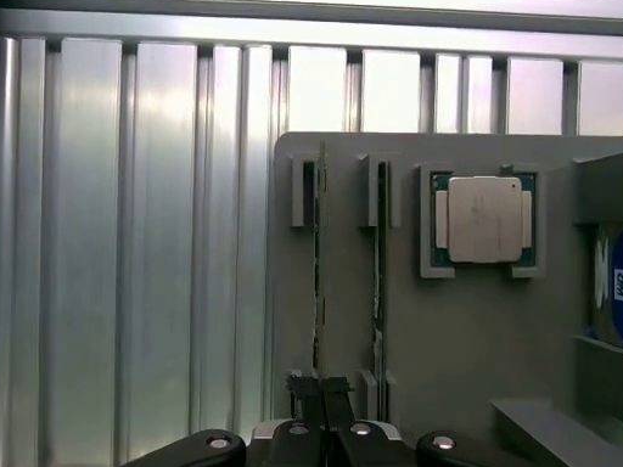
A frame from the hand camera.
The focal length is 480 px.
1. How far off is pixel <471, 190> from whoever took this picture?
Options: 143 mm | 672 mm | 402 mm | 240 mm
240 mm
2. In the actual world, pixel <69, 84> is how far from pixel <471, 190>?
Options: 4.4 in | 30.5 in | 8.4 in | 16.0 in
8.4 in
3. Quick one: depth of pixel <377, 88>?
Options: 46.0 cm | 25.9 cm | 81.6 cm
25.9 cm
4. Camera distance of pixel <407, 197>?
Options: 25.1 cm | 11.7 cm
25.1 cm
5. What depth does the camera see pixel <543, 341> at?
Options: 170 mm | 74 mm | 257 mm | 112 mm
257 mm
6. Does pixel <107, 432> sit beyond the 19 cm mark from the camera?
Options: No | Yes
Yes
